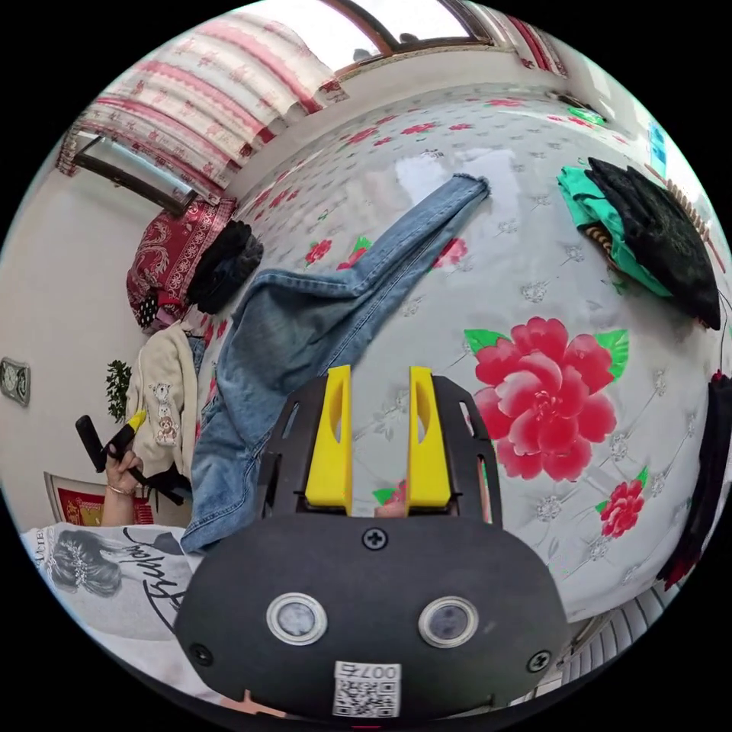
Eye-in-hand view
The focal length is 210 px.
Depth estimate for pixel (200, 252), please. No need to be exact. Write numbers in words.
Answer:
one hundred thirty-one centimetres
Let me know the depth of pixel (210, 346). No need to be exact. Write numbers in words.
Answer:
seventy-nine centimetres
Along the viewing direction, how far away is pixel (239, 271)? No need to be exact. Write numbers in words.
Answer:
seventy centimetres
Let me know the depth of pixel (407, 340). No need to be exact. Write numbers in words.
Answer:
thirty-five centimetres
